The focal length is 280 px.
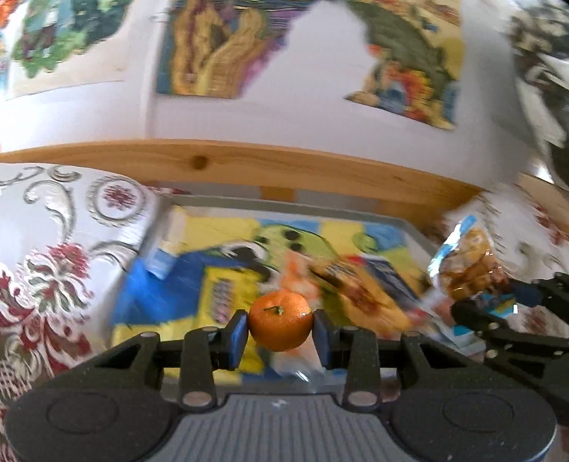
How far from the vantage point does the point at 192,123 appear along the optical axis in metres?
0.38

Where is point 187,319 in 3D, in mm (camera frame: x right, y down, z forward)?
(-82, 74, 220)

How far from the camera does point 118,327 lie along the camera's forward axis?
160 millimetres

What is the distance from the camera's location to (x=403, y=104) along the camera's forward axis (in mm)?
428

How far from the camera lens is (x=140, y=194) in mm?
282

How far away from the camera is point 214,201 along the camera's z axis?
0.36 m

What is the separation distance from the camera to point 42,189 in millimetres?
190

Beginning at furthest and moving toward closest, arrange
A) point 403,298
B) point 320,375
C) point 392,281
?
point 392,281
point 403,298
point 320,375

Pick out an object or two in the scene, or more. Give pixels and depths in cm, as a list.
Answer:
- tangerine [280, 315]: 14.1 cm

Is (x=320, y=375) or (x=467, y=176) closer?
(x=320, y=375)

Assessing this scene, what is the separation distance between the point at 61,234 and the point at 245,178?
0.23 metres

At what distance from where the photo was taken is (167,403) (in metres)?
0.05

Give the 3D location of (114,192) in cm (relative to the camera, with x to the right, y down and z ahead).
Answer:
(-17.5, -4.3, 25.2)

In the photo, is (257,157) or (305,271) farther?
(257,157)

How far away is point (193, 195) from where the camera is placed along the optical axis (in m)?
0.35

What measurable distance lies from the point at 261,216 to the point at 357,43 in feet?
1.06

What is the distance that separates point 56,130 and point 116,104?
0.390ft

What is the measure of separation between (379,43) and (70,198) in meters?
0.49
